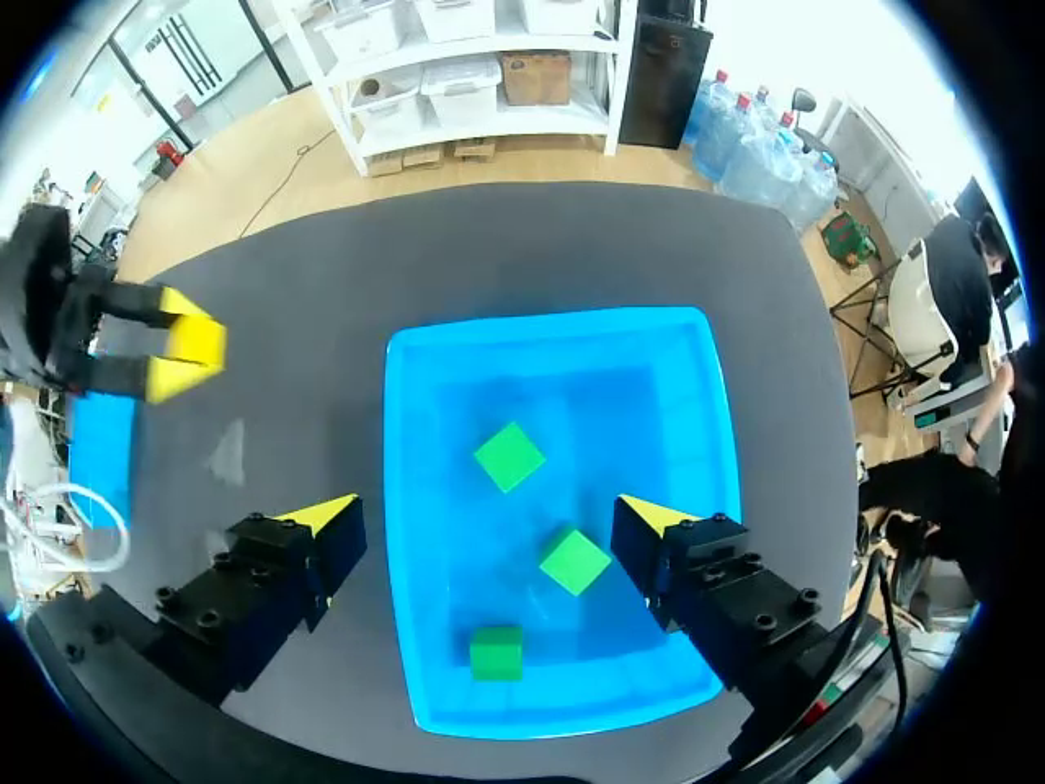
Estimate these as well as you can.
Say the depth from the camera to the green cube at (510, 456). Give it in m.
About 0.183 m.
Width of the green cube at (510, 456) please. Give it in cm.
roughly 2.9 cm
